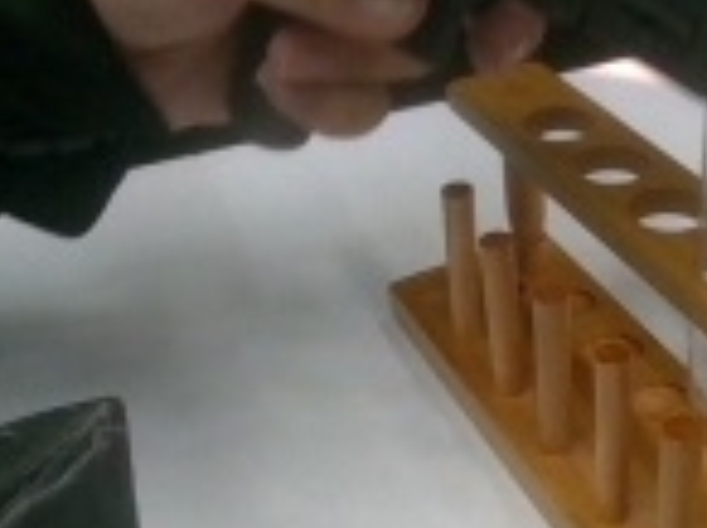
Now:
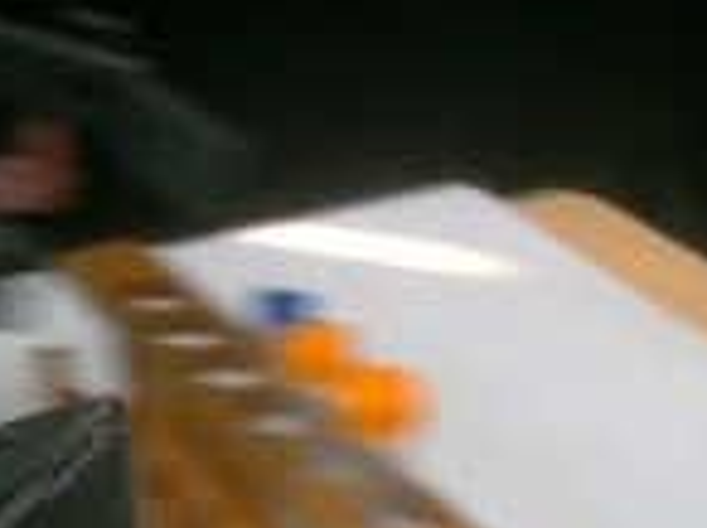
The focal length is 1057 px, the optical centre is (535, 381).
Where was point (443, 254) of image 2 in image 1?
out of view
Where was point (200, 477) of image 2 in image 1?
[608, 339]
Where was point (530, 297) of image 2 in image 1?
out of view
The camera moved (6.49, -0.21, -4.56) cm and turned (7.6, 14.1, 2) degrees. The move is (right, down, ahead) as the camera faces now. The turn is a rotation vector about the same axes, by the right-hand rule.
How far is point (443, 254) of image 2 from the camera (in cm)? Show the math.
In image 1: out of view, so can't triangulate
Depth by eye ≈ 61.7 cm
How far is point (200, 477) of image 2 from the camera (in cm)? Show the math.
In image 1: (608, 339)
Lens distortion: small
With the camera's turn undone = (608, 339) rotated by (-7.6, -14.1, -2) degrees = (346, 483)
Parallax in x = 346 − 200 = 146 px
Pixels from centre = 346 − 535 = -189 px
Depth = (focal length × move right − pixels from centre × move ahead) / parallax = (1057 × 6.49 − (-189) × (-4.56)) / 146 = (6859.93 − 861.84) / 146 = 5998.09 / 146 = 41.1 cm
